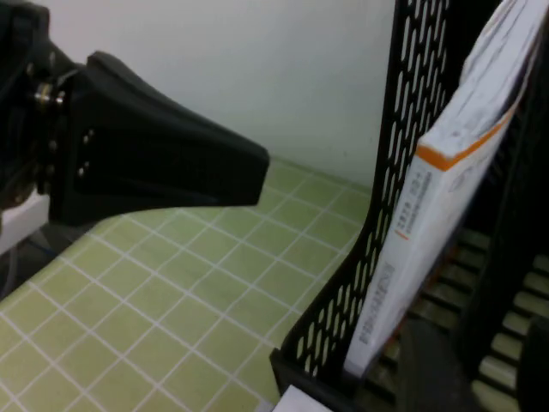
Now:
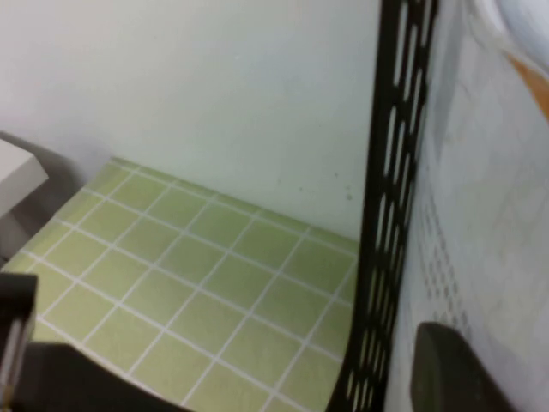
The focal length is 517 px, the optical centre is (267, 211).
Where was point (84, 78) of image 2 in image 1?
[182, 59]
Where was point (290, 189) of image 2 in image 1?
[332, 148]
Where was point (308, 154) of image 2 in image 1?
[347, 117]
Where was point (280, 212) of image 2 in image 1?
[323, 168]
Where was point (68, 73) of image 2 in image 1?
[170, 55]
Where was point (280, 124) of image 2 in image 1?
[327, 94]
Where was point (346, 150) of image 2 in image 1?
[376, 113]
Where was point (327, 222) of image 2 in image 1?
[359, 176]
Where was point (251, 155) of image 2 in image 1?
[304, 120]
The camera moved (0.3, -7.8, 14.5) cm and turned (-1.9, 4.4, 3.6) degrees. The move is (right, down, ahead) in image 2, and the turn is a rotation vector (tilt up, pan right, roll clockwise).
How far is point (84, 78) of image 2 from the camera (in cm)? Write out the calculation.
In image 1: (182, 59)
Lens distortion: small
Without the rotation = (182, 59) rotated by (1.9, -4.4, -3.6) degrees = (129, 45)
Shift in x = 129 - 84 = 45 px
Pixels from centre = 129 - 267 = -138 px
Depth = (focal length × move right - pixels from centre × move ahead) / shift = (517 × 0.3 - (-138) × 14.5) / 45 = (155.1 - (-2001)) / 45 = 2156.1 / 45 = 47.9 cm
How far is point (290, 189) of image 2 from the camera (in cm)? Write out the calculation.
In image 1: (332, 148)
Lens distortion: small
Without the rotation = (332, 148) rotated by (1.9, -4.4, -3.6) degrees = (288, 128)
Shift in y = 128 - 189 = -61 px
Pixels from centre = 128 - 211 = -83 px
Depth = (focal length × move down - pixels from centre × move ahead) / shift = (517 × (-7.8) - (-83) × 14.5) / (-61) = (-4032.6 - (-1203.5)) / (-61) = -2829.1 / (-61) = 46.4 cm
